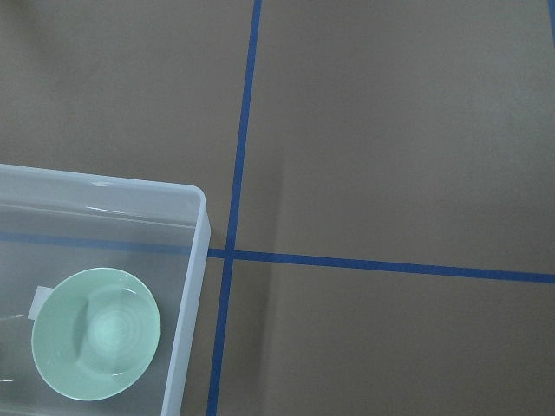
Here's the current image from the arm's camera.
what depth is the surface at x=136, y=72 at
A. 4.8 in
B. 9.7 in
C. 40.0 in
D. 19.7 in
D

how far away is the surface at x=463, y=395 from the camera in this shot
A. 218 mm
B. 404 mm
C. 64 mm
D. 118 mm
B

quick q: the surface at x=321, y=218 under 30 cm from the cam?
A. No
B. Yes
A

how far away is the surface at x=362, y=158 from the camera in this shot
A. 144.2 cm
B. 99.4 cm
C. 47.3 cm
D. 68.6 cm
C

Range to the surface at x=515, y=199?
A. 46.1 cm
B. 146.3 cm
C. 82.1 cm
A

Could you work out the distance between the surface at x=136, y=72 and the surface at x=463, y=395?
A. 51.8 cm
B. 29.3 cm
A

